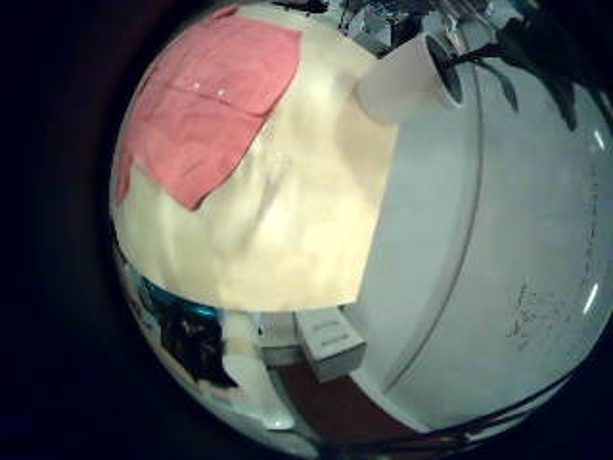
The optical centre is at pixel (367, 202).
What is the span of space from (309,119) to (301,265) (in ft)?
1.07

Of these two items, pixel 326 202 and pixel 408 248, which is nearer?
pixel 326 202

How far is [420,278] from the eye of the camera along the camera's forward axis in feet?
2.35

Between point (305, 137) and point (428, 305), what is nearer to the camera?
point (305, 137)

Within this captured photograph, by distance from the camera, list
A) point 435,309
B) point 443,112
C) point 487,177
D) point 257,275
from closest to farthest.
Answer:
point 257,275
point 487,177
point 435,309
point 443,112

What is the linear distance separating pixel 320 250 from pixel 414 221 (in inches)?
24.12

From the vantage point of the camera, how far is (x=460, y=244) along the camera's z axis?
1.978 ft

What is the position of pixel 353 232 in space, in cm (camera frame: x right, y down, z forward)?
(-3.7, 8.1, 37.6)

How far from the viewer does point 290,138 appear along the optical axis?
25.2 cm

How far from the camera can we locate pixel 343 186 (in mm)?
341

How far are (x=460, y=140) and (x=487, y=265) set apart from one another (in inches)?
25.23

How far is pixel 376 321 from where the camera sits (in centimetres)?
86.9

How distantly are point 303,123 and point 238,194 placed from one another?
0.19 metres

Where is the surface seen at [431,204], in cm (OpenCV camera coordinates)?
(35.3, 0.9, 74.3)

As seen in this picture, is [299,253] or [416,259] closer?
[299,253]

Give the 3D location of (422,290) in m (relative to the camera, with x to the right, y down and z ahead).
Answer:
(0.307, 0.489, 0.692)

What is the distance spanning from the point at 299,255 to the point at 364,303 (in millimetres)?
967

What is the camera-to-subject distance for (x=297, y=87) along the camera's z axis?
0.773 ft

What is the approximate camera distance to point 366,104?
0.31m

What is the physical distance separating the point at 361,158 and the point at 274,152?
0.663 ft

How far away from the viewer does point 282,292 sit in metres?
0.28

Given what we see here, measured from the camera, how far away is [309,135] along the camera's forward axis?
0.27 m

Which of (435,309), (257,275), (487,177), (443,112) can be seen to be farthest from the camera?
(443,112)
